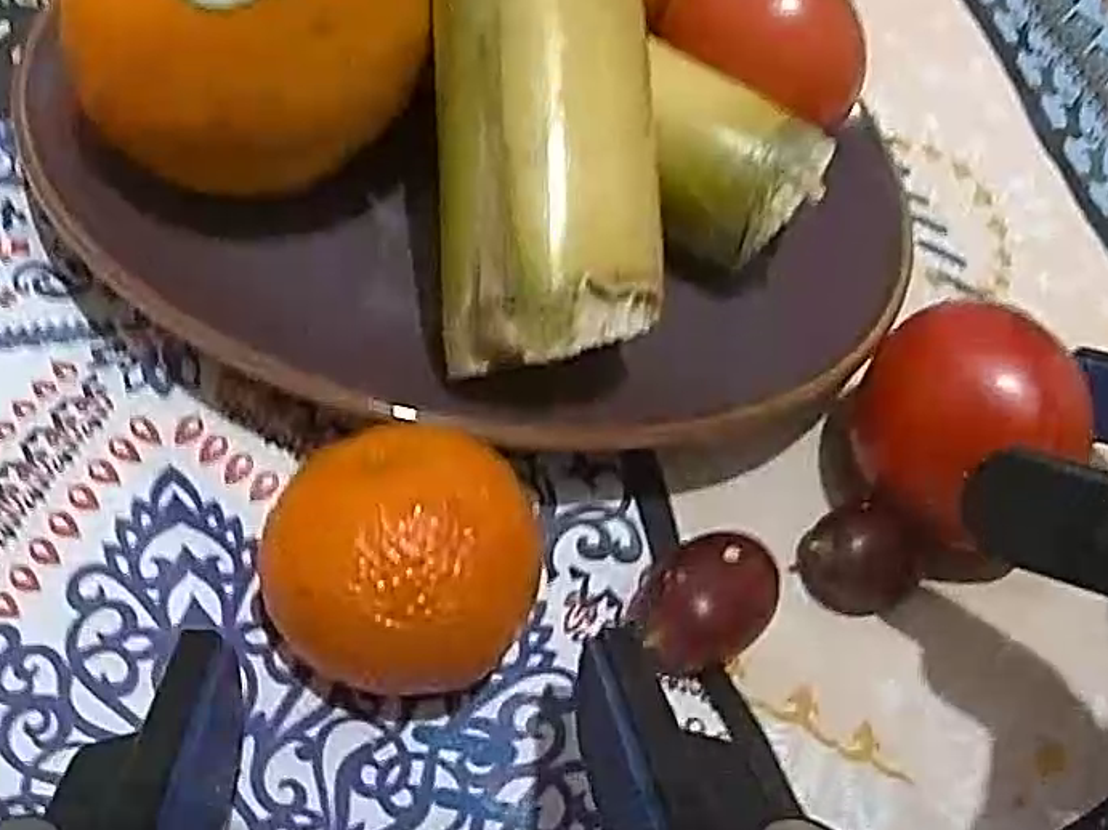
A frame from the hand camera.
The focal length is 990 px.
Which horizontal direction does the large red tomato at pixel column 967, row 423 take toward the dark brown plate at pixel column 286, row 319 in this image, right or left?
left
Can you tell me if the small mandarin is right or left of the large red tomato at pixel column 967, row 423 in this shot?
left
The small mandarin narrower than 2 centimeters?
no
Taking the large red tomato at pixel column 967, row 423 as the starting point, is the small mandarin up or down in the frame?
down
